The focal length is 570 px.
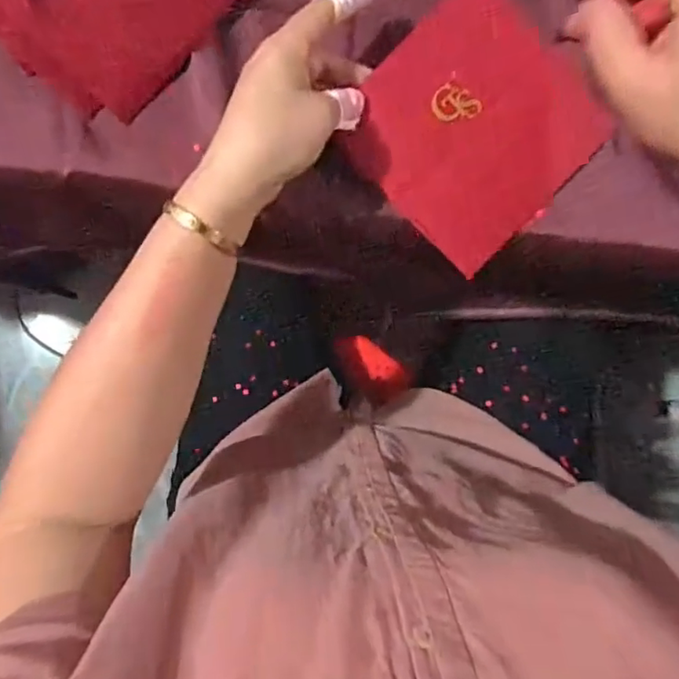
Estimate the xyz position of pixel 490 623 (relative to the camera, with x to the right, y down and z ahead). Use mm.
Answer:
(62, 119, 251)

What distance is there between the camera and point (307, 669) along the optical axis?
225 mm

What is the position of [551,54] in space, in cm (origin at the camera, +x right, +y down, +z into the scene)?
(13.4, -18.4, 38.3)

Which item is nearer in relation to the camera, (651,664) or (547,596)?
(651,664)

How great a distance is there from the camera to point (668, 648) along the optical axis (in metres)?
0.246

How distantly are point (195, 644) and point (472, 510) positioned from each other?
0.686ft

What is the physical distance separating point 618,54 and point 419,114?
11.5 cm

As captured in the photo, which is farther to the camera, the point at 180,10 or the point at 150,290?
the point at 180,10

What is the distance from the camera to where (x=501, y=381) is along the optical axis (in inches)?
23.02

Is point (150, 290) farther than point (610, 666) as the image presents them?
Yes

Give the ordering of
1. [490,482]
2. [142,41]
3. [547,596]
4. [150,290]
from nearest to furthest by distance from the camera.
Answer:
[547,596], [150,290], [142,41], [490,482]

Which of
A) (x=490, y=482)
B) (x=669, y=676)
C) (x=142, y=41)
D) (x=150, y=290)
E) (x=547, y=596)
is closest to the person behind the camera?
(x=669, y=676)

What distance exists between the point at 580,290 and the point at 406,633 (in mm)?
384

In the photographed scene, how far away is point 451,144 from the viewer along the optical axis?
0.382 meters

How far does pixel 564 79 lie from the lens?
1.256 feet

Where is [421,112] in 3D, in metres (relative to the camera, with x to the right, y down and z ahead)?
(0.051, -0.146, 0.373)

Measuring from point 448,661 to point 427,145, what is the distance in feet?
0.960

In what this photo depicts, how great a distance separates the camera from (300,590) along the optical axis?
0.857ft

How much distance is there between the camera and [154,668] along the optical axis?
227mm

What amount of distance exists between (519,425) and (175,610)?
403mm

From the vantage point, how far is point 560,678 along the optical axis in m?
0.231

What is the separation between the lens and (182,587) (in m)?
0.269

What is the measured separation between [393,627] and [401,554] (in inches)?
1.86
